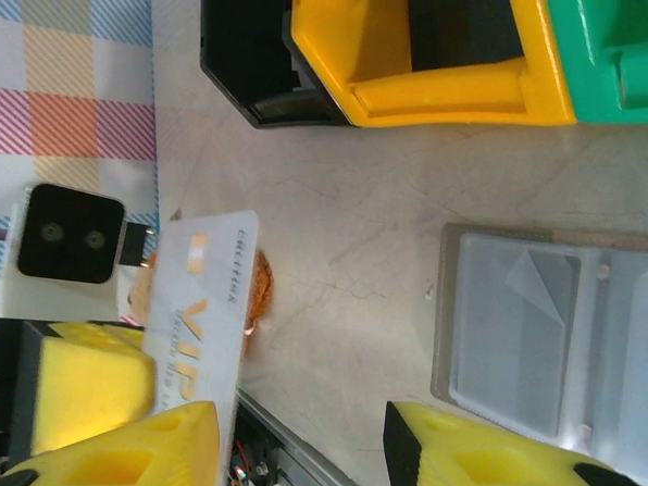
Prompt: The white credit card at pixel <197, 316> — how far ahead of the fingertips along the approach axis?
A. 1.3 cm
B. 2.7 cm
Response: B

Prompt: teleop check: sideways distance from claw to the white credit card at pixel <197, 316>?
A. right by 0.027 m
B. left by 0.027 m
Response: B

